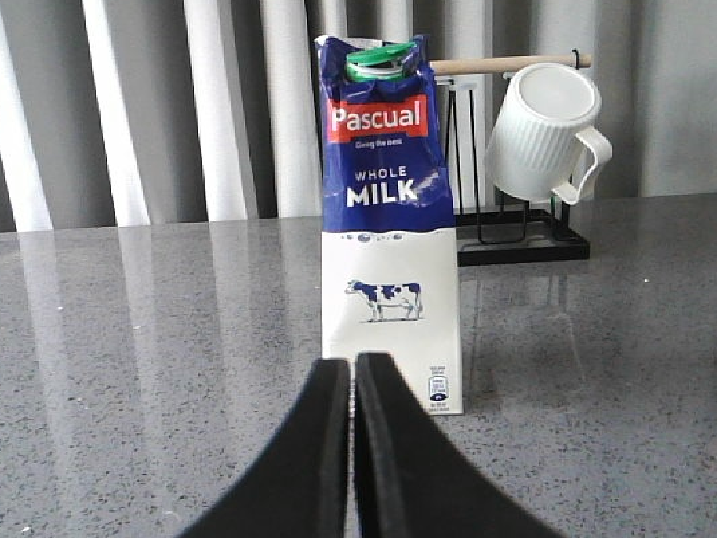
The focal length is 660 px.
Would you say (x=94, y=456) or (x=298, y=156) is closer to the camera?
(x=94, y=456)

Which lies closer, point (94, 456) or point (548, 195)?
point (94, 456)

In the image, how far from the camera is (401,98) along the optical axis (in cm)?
31.7

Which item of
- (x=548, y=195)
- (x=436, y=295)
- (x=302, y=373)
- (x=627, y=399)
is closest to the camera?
(x=436, y=295)

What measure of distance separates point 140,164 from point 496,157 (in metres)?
0.410

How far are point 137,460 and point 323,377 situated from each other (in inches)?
10.76

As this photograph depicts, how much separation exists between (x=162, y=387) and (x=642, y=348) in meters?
0.306

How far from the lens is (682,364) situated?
0.407 metres

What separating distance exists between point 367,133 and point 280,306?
0.791ft

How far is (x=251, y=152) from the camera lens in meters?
0.781

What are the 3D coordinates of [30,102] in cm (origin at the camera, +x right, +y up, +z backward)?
(-36.2, 18.4, -72.7)

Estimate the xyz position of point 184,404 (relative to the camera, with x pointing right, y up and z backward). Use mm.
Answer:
(-102, -79, -392)

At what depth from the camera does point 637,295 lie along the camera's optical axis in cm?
51.2

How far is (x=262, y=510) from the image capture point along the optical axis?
7.0cm

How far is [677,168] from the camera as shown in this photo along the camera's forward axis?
2.630 feet

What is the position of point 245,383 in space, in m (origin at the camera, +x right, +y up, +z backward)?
(-0.069, -0.070, -0.411)

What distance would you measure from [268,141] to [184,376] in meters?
0.427

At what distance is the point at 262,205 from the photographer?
0.809 m

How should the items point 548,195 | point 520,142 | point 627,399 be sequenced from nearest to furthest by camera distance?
point 627,399 → point 520,142 → point 548,195

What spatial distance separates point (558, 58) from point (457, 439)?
398 mm

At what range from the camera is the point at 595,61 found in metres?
0.753

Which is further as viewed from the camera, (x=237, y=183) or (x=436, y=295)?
(x=237, y=183)

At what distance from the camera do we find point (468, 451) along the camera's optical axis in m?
0.337
